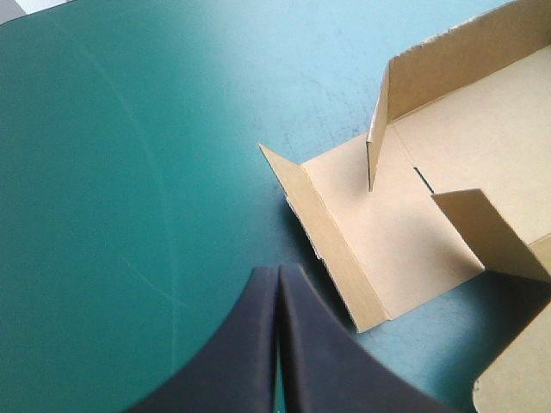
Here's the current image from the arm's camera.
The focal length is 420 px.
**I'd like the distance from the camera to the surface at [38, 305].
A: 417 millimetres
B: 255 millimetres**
A

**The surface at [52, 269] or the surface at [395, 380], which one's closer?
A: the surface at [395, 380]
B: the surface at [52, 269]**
A

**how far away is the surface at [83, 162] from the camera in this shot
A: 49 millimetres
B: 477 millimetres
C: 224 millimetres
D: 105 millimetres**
B

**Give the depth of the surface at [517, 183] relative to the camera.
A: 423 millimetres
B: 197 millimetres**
A

